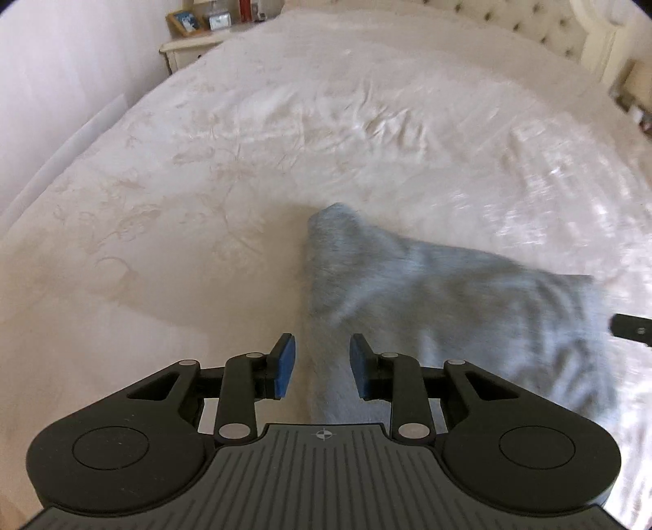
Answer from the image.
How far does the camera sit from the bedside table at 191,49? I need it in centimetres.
118.0 centimetres
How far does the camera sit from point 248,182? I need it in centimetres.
34.4 centimetres
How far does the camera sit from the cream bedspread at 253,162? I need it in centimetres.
36.4 centimetres
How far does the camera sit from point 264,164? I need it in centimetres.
36.3 centimetres
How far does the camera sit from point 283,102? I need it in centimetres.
46.2 centimetres
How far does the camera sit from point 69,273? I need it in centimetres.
25.7 centimetres
